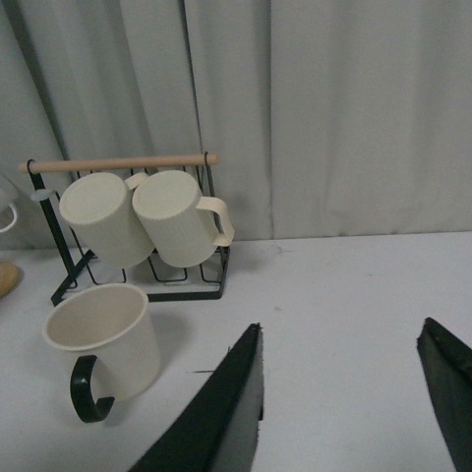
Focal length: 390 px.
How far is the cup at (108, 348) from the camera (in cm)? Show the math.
True span ≈ 11.7 cm
Opposite edges: (84, 291), (130, 398)
Apparent span = sqrt((130 - 84)^2 + (398 - 291)^2) = 116 px
Depth = focal length * true span / apparent span = 390 * 11.7 / 116 = 39.3 cm
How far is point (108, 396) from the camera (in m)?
0.364
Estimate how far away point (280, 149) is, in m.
0.539
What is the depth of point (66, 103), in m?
0.511
